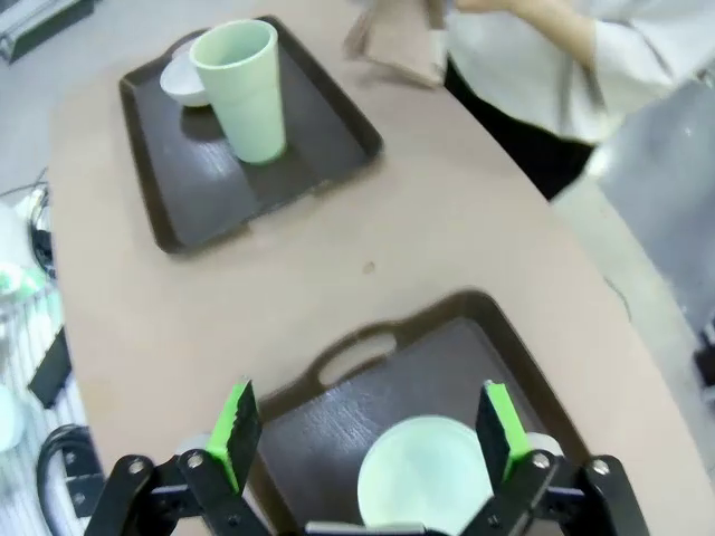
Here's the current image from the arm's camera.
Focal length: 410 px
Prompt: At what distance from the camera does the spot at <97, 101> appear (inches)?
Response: ~21 in.

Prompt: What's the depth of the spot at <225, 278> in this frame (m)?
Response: ~0.41 m.

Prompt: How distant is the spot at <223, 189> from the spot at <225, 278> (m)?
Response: ~0.11 m.

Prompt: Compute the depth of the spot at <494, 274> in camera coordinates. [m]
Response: ~0.42 m.

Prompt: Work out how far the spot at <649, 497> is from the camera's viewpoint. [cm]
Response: ~32 cm.

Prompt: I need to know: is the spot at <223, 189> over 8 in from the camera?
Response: Yes.

